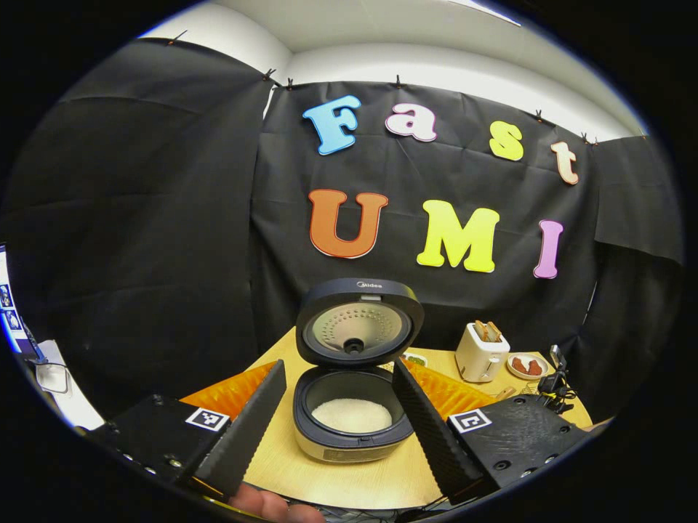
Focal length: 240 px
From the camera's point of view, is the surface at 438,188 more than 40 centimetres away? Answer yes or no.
yes
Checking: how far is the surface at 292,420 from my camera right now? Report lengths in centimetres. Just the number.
40
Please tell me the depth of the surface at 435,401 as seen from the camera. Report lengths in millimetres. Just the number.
89
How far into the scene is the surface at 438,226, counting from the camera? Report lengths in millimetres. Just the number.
855
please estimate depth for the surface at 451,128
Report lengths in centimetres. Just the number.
77
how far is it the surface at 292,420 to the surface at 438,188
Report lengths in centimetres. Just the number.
98
